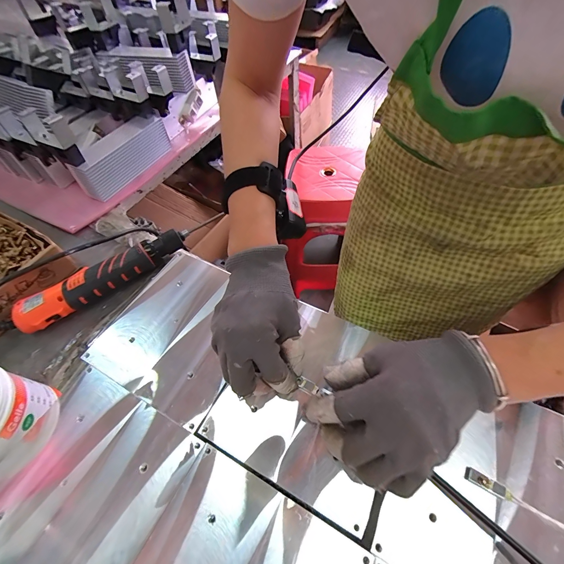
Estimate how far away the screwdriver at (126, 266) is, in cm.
41.3
